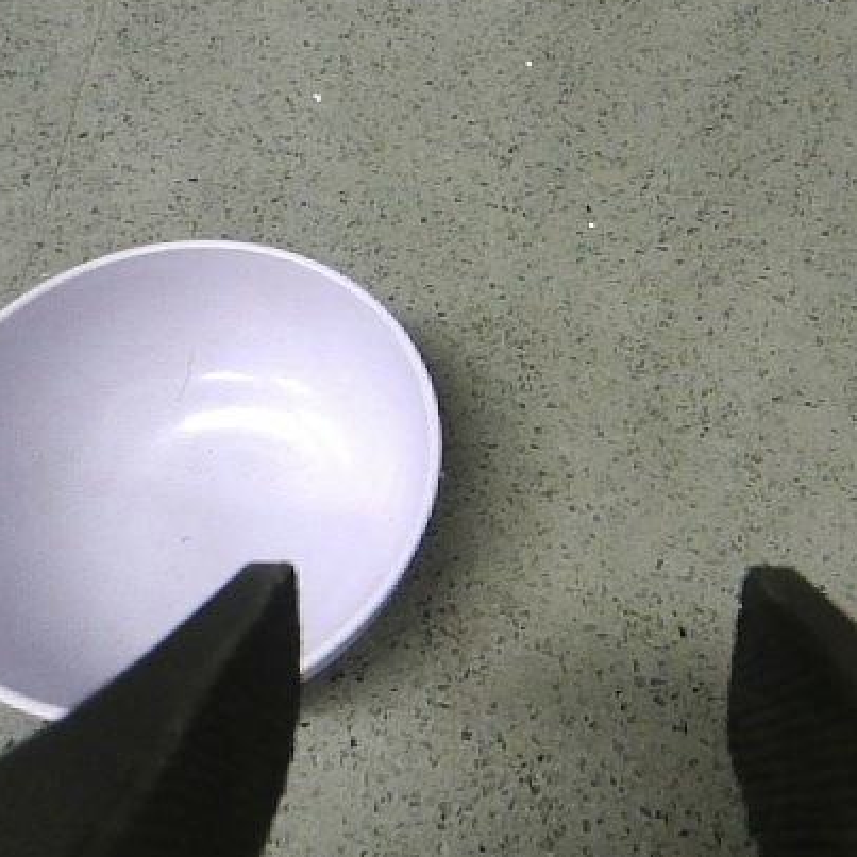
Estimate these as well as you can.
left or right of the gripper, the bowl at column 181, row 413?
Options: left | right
left
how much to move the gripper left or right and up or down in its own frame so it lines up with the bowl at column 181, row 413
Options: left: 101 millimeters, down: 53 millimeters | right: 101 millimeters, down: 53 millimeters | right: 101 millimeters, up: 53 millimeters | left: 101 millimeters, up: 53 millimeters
left: 101 millimeters, down: 53 millimeters
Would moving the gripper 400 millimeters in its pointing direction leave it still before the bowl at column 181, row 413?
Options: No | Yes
No
